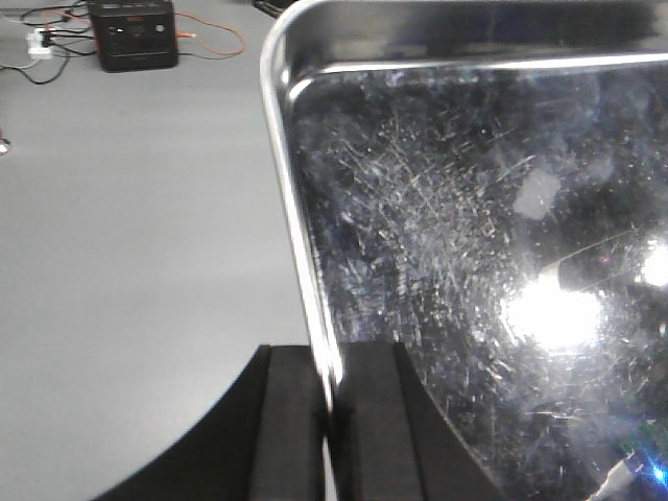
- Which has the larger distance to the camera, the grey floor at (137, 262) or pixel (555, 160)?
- the grey floor at (137, 262)
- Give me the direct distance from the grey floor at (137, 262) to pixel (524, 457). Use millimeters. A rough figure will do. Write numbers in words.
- one thousand eighty millimetres
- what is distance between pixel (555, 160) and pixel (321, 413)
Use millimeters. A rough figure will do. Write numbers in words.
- one hundred twenty-nine millimetres
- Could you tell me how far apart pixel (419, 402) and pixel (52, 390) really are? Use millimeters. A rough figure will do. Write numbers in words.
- one thousand three hundred thirty-five millimetres
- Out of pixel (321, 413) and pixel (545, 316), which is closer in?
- pixel (321, 413)
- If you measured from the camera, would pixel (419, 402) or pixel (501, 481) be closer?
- pixel (419, 402)
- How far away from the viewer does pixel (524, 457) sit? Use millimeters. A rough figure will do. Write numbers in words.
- one hundred fifty-seven millimetres
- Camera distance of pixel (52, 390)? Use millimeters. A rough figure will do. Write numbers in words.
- one thousand two hundred twelve millimetres
